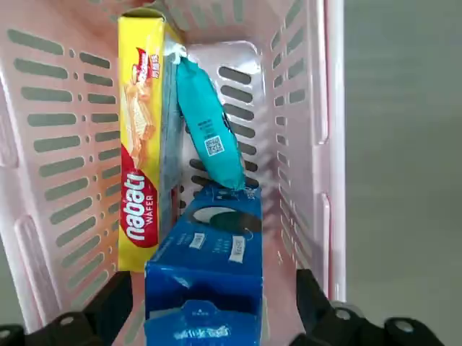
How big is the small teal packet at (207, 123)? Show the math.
True span: about 12.3 cm
Edges: (181, 59), (235, 189)
Span in the image = sqrt((235 - 181)^2 + (189 - 59)^2) = 141 px
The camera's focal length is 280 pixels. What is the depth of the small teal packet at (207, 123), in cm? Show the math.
Distance from the camera = focal length * true span / span in the image = 280 * 12.3 / 141 = 24.4 cm
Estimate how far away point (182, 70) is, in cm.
23.8
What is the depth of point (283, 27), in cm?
19.9
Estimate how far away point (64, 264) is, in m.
0.196
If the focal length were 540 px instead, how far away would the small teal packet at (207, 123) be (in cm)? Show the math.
Distance from the camera = focal length * true span / span in the image = 540 * 12.3 / 141 = 47.1 cm
